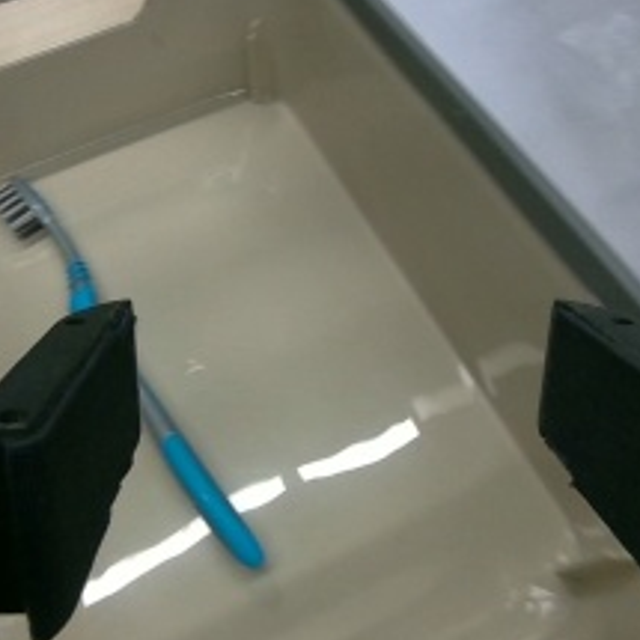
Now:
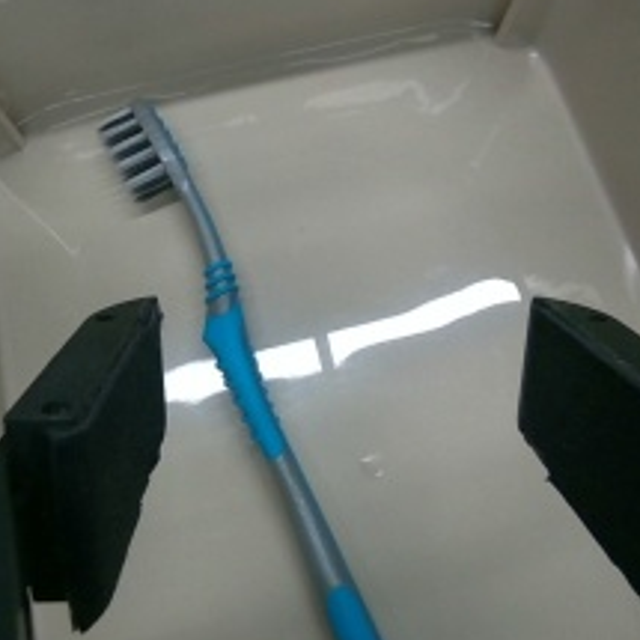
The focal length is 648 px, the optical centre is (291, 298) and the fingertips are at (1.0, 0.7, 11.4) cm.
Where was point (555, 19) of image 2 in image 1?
[283, 80]
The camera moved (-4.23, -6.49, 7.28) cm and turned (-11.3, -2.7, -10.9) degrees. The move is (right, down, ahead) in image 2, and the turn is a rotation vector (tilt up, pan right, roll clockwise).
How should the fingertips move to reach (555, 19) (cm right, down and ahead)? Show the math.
Same point in image 1: (283, 80)
Lens distortion: small
With the camera's turn undone = (283, 80) rotated by (11.3, 2.7, 10.9) degrees = (372, -69)
Parallax in x = 372 − 555 = -183 px
Pixels from centre = 372 − 291 = 81 px
Depth = (focal length × move right − pixels from centre × move ahead) ÷ parallax = (648 × (-4.23) − 81 × 7.28) ÷ (-183) = (-2741.04 − 589.68) ÷ (-183) = -3330.72 ÷ (-183) = 18.2 cm
Right of the camera = (x − centre x) × depth ÷ focal length = (555 − 291) × 18.2 ÷ 648 = 7.4 cm
Down from the camera = (y − centre y) × depth ÷ focal length = (19 − 298) × 18.2 ÷ 648 = -7.8 cm
Offset = (right, down, depth) − fingertips = (7.4, -7.8, 18.2) − (1.0, 0.7, 11.4) = (6.4, -8.5, 6.8) cm
Would closing now pinch that exact spot? no
